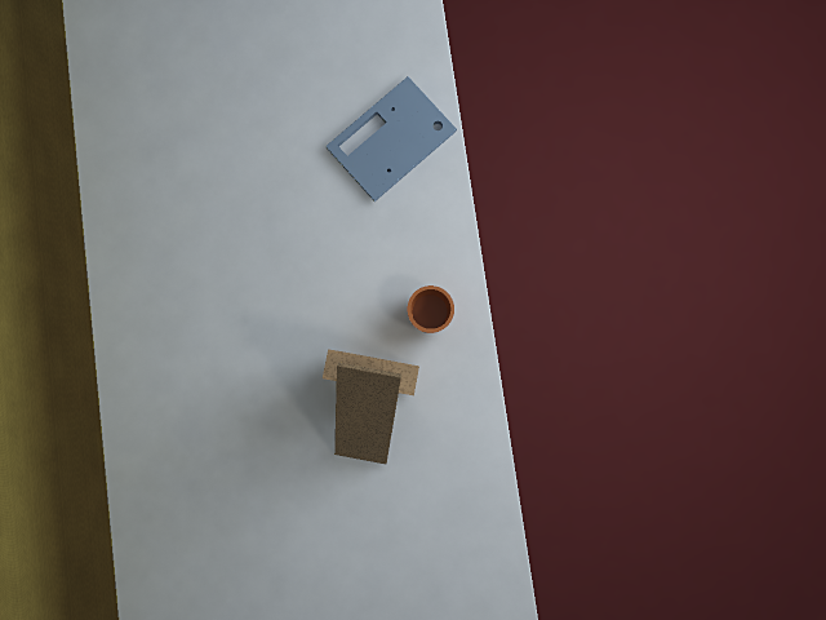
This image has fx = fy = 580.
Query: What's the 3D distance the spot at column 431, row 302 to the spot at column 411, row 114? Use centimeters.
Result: 26.1
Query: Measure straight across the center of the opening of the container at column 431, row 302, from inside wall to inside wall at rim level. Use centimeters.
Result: 5.0
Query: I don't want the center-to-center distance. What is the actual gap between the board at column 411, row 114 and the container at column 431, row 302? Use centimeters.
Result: 14.0
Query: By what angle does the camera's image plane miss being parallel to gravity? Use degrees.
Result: 85
